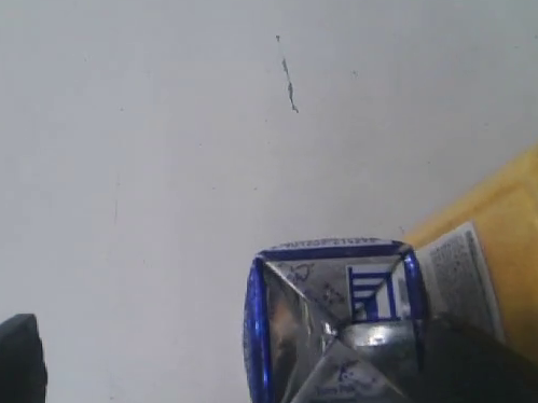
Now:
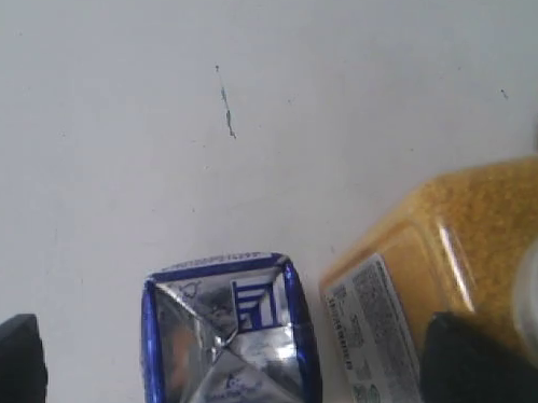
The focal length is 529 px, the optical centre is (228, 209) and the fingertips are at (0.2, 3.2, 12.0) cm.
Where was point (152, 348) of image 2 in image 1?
[259, 330]
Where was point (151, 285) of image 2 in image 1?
[260, 262]
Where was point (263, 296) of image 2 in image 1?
[381, 286]
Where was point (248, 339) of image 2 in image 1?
[363, 331]
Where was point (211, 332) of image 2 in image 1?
[322, 319]
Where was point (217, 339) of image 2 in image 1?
[326, 327]
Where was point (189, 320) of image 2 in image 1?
[297, 304]
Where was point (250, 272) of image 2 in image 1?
[368, 258]
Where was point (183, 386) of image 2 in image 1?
[290, 374]
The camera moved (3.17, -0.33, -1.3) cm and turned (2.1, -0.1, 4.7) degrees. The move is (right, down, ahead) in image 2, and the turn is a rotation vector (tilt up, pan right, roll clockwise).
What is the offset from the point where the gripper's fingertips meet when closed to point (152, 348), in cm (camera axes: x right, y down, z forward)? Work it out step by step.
In image 1: (259, 330)
Lens distortion: small
Without the rotation = (259, 330) rotated by (-2.1, 0.1, -4.7) degrees = (271, 348)
Disparity in x = 271 - 152 = 119 px
Pixels from centre = 271 - 228 = 43 px
Depth = (focal length * move right - pixels from centre * move ahead) / disparity = (529 * 3.17 - 43 * (-1.3)) / 119 = (1676.93 - (-55.9)) / 119 = 1732.83 / 119 = 14.6 cm
Right of the camera = (x - centre x) * depth / focal length = (152 - 228) * 14.6 / 529 = -2.1 cm
Down from the camera = (y - centre y) * depth / focal length = (348 - 209) * 14.6 / 529 = 3.8 cm
Offset = (right, down, depth) - fingertips = (-2.1, 3.8, 14.6) - (0.2, 3.2, 12.0) = (-2.3, 0.6, 2.6) cm
If I closed now, would that point be between the fingertips? no
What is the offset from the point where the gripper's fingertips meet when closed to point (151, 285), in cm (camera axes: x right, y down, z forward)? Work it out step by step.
In image 1: (260, 262)
Lens distortion: small
Without the rotation = (260, 262) rotated by (-2.1, 0.1, -4.7) degrees = (266, 279)
Disparity in x = 266 - 151 = 115 px
Pixels from centre = 266 - 228 = 38 px
Depth = (focal length * move right - pixels from centre * move ahead) / disparity = (529 * 3.17 - 38 * (-1.3)) / 115 = (1676.93 - (-49.4)) / 115 = 1726.33 / 115 = 15.0 cm
Right of the camera = (x - centre x) * depth / focal length = (151 - 228) * 15.0 / 529 = -2.2 cm
Down from the camera = (y - centre y) * depth / focal length = (285 - 209) * 15.0 / 529 = 2.2 cm
Offset = (right, down, depth) - fingertips = (-2.2, 2.2, 15.0) - (0.2, 3.2, 12.0) = (-2.4, -1.0, 3.0) cm
If I closed now, would that point be between the fingertips? no
